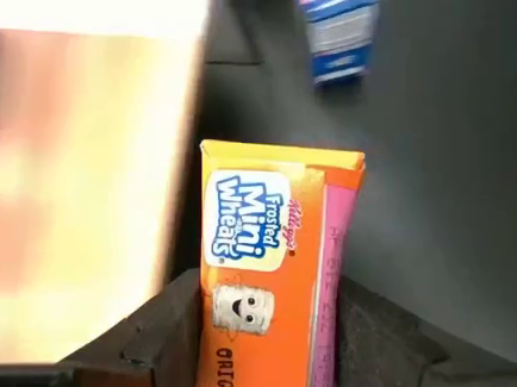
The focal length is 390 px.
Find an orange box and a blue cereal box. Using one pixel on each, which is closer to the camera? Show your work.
Orange box: pixel (279, 191), depth: about 8.2 cm
Blue cereal box: pixel (340, 19), depth: about 23.0 cm
Compare the depths: 8.2 < 23.0
Answer: orange box
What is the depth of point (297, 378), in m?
0.081
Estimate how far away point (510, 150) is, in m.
0.299
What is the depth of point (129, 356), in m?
0.060
